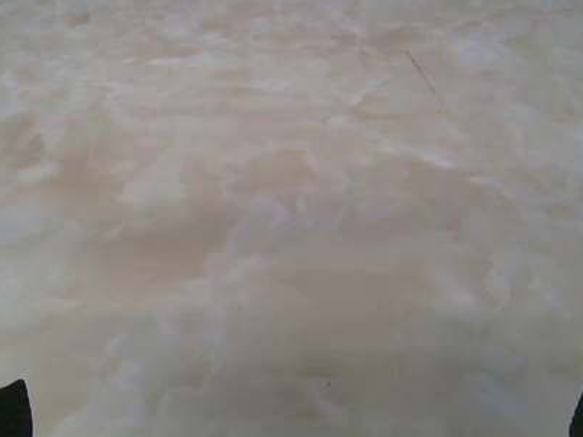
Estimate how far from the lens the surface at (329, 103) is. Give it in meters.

around 0.280 meters

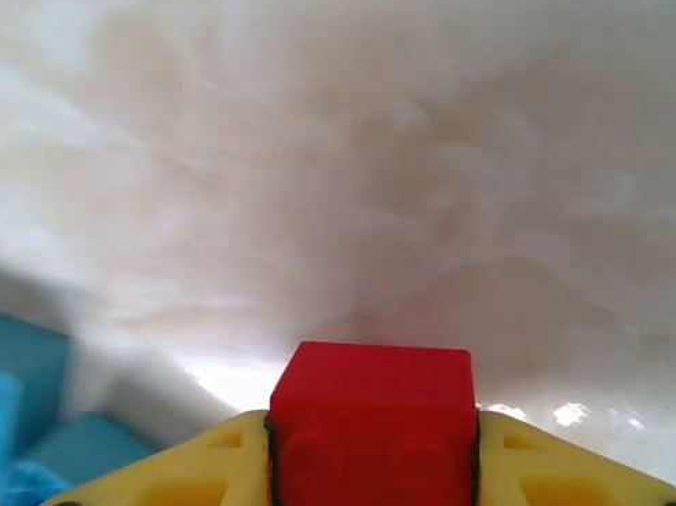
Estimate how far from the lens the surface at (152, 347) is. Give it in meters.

around 0.124 meters

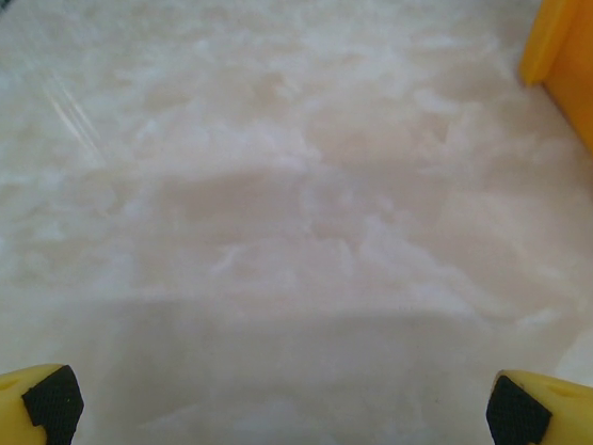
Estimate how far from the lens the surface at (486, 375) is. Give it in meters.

around 0.138 meters

